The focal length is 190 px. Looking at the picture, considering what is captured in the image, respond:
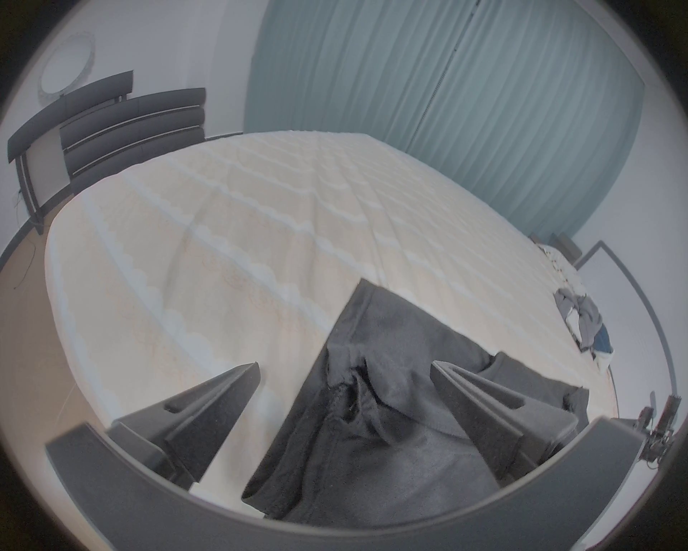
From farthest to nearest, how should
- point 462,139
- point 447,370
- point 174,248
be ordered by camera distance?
point 462,139
point 174,248
point 447,370

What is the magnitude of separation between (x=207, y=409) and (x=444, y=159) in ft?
5.346

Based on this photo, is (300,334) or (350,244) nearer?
(300,334)

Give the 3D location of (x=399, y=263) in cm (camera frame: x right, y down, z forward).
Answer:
(6.9, -1.6, 22.6)

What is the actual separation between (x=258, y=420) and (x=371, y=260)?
18.2 cm

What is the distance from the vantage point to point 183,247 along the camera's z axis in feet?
0.459

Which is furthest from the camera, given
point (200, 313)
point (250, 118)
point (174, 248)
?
point (250, 118)

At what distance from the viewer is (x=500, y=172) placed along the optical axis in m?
1.007

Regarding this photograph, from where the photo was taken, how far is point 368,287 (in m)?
0.180

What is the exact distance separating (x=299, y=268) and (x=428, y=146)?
59.04 inches

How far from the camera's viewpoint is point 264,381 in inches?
4.03

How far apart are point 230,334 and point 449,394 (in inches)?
5.33

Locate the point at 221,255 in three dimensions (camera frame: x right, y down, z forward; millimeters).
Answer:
(-111, -19, 150)

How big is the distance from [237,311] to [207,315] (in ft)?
0.073

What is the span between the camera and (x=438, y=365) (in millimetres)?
88

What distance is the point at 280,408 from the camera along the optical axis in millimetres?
94

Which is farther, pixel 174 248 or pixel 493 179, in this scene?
pixel 493 179

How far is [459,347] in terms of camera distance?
16.4cm

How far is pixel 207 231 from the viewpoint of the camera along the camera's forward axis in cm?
16.1

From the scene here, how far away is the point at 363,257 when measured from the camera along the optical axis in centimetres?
21.1

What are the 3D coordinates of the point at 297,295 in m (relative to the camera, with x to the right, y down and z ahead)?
(-0.039, 0.016, 0.153)

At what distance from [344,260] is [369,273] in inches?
1.16
